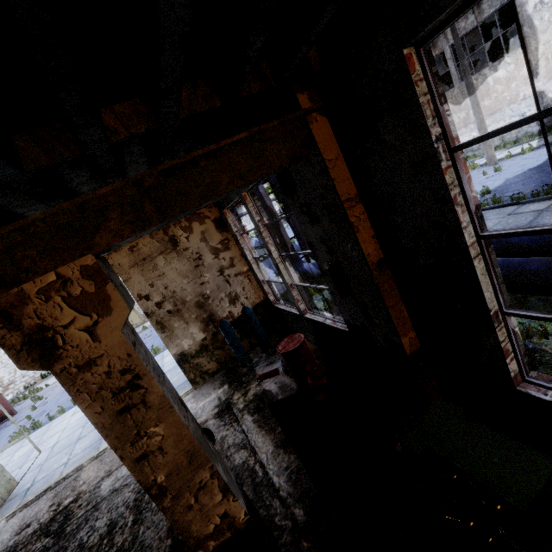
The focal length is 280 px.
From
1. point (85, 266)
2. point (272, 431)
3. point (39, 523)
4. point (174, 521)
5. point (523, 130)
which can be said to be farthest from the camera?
point (523, 130)

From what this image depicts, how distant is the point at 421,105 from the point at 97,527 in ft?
25.9

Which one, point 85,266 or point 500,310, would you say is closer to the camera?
point 85,266

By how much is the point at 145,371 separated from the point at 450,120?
3.26 m

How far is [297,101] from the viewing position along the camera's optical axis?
2.81 m

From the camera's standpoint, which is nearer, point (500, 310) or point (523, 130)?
point (500, 310)

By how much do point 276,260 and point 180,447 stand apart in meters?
4.40

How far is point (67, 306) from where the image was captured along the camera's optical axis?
6.97 ft

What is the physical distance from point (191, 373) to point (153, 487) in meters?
5.89

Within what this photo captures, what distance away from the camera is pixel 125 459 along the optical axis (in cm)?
231

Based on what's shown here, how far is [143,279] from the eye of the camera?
7477 millimetres

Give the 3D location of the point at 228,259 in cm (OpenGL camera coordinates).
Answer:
(-145, 51, -834)

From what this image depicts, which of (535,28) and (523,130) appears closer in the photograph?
(535,28)

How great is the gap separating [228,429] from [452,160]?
599 cm

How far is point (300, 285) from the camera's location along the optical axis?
6.21 meters

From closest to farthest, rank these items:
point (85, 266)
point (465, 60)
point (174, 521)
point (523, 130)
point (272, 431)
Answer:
point (85, 266)
point (174, 521)
point (272, 431)
point (465, 60)
point (523, 130)

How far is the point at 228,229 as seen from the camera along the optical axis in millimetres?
8297

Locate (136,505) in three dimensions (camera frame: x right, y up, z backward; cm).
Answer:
(-255, -421, -505)

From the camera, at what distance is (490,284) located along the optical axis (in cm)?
249

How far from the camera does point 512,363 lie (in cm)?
266

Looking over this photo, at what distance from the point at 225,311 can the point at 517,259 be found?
682 centimetres

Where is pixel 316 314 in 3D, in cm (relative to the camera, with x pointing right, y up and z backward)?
(92, -88, -631)

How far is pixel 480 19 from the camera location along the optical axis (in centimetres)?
1719
